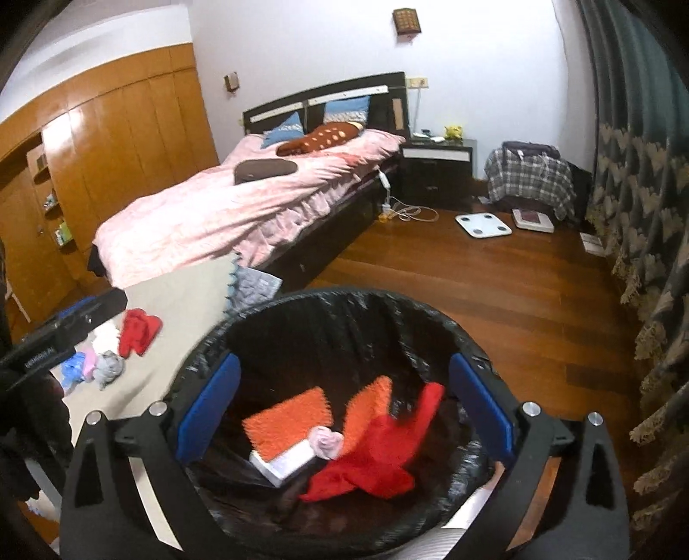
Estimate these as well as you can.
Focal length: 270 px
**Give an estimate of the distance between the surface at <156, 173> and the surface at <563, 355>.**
158.0in

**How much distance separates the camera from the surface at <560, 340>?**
28.9in

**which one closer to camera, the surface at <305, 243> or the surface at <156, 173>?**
the surface at <305, 243>

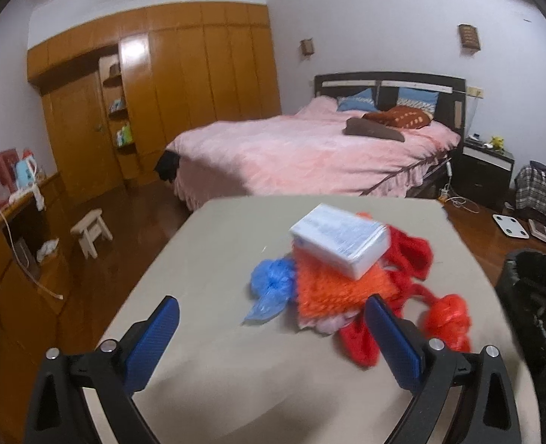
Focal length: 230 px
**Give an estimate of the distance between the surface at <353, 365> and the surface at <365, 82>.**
108.3in

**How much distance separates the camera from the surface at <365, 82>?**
82.9in

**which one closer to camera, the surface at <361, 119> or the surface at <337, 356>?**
the surface at <337, 356>

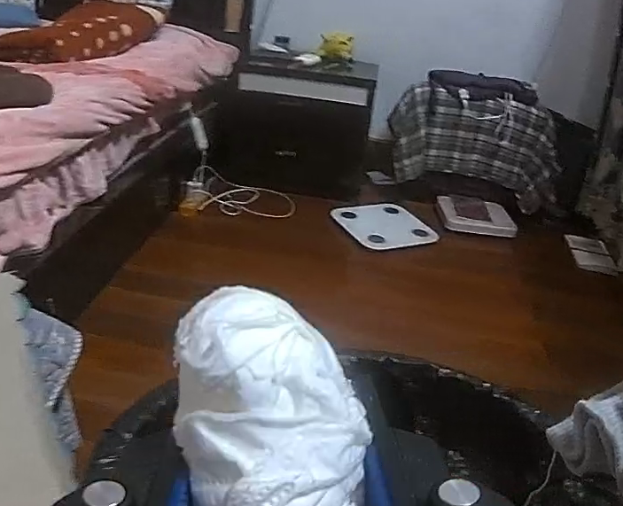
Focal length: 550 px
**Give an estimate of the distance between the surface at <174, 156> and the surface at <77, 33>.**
20.4in

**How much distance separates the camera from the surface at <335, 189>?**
78.7in

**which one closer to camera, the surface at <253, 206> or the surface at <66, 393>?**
the surface at <66, 393>

